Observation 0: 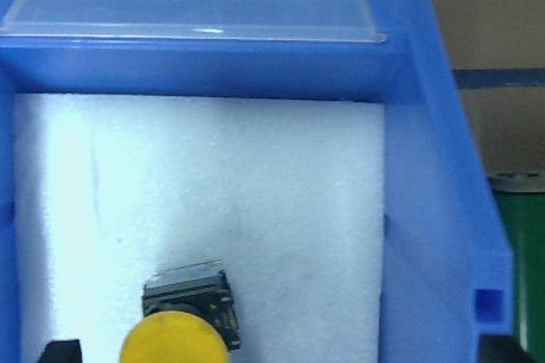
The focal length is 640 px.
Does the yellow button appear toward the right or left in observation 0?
left
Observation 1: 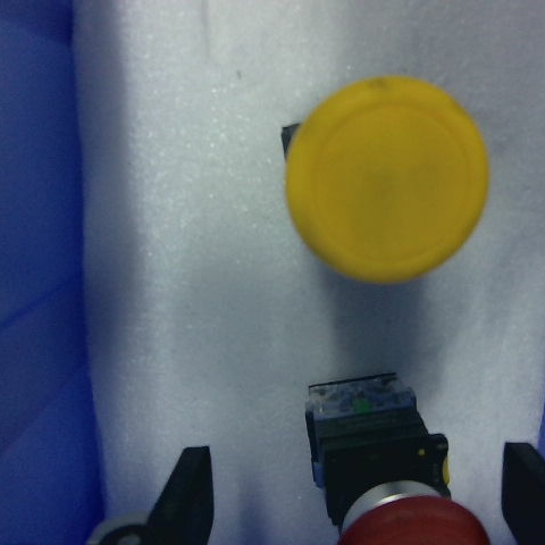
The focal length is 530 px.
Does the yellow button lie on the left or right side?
right
